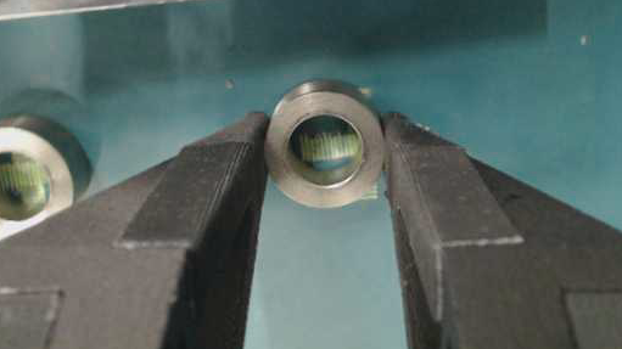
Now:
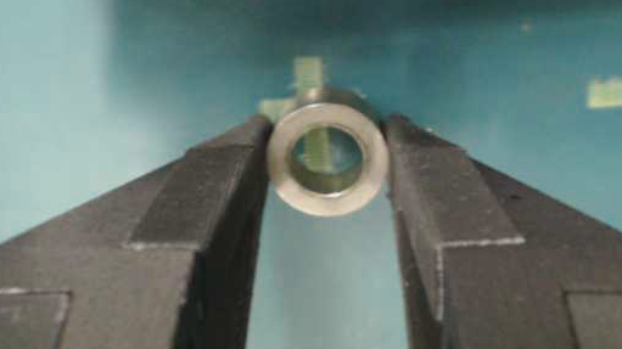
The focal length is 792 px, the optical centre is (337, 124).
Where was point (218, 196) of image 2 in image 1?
on the gripper
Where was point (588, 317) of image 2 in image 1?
on the gripper
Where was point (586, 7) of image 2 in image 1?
[284, 63]
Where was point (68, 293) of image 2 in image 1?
on the gripper
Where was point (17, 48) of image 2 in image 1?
out of view
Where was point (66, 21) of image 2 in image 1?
out of view
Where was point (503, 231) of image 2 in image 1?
on the gripper
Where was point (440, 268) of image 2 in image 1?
on the gripper
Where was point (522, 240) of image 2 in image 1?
on the gripper
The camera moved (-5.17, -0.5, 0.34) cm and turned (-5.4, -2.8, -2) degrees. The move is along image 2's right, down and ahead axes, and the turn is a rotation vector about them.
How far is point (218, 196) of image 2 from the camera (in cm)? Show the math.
Same point in image 1: it moves with the camera, so can't triangulate
Depth by eye: about 10.8 cm
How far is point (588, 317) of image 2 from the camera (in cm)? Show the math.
Same point in image 1: it moves with the camera, so can't triangulate
Depth by eye: about 7.8 cm
